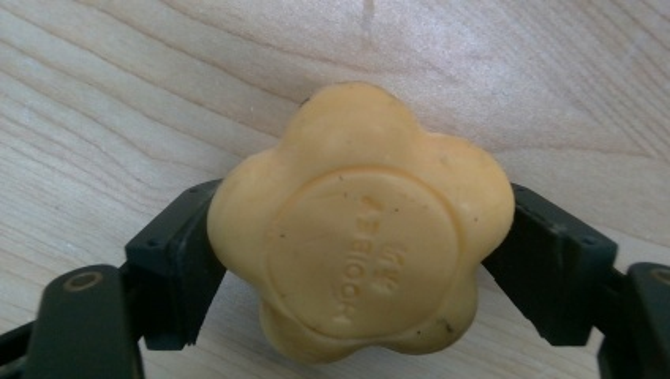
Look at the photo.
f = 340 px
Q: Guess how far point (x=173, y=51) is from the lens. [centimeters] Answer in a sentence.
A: From the lens, point (x=173, y=51) is about 8.9cm away.
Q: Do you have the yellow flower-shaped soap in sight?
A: yes
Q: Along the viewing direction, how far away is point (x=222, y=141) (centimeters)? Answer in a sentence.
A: Along the camera's viewing axis, point (x=222, y=141) is 9.6cm out.
